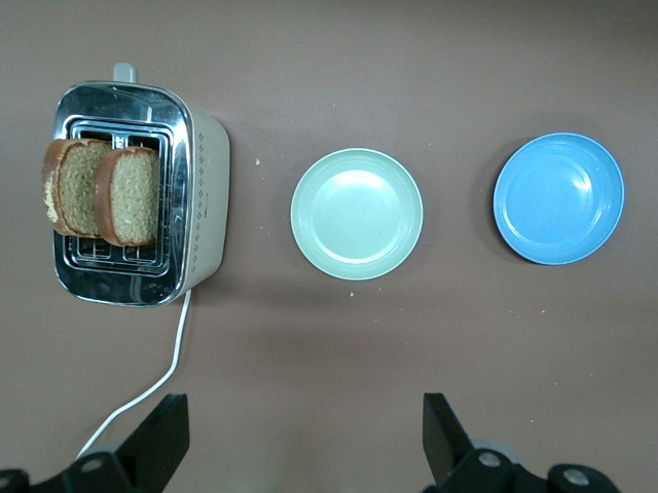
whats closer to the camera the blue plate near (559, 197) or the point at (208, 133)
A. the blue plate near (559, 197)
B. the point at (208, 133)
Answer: B.
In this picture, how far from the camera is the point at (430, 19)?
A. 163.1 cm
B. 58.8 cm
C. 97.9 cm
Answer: B.
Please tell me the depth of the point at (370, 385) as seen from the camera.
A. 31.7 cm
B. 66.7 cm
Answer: B.
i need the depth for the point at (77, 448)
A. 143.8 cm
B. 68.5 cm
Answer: B.
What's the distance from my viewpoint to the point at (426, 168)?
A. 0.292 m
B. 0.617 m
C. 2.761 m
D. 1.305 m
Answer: B.
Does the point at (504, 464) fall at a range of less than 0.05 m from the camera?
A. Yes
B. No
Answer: B.
